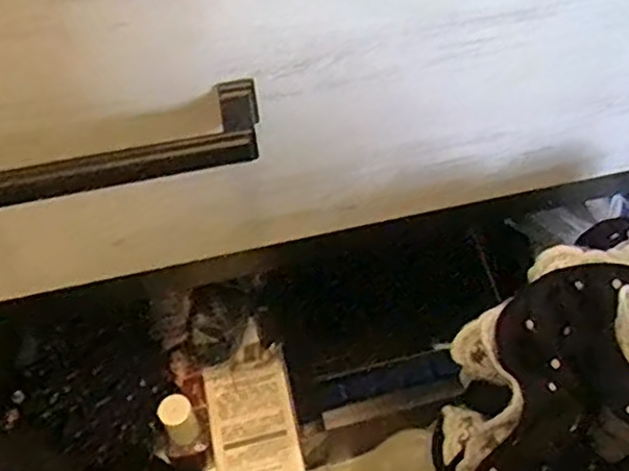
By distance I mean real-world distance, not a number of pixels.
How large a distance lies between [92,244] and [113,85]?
0.09 m

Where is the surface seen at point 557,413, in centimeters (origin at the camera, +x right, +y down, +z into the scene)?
(10.2, 7.5, 29.8)

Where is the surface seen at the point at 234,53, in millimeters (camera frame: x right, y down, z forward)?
(-27, -63, 252)

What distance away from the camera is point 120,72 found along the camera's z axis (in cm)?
25.1

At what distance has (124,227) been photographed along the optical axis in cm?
31.7

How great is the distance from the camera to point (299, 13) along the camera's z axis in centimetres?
24.2

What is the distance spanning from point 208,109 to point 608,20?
0.520 feet

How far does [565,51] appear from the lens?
0.28 m

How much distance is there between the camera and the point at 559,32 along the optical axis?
0.27m

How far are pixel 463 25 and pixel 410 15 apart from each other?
0.075 feet

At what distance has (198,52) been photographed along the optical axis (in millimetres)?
249

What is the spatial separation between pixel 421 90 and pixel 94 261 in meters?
0.16

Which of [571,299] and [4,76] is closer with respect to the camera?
[4,76]

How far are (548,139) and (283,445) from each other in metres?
0.24

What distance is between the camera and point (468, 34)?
0.876 feet

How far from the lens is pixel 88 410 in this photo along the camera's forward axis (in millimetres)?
441

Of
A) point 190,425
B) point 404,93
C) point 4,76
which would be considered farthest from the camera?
point 190,425

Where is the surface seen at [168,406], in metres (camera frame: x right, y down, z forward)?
(-0.080, 0.095, 0.422)

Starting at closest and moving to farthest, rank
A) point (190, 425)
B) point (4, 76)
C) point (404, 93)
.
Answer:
1. point (4, 76)
2. point (404, 93)
3. point (190, 425)

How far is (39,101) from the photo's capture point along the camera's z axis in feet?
0.83

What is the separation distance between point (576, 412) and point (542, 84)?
13.8 centimetres

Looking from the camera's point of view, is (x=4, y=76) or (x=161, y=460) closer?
(x=4, y=76)

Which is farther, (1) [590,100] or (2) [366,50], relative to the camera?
(1) [590,100]
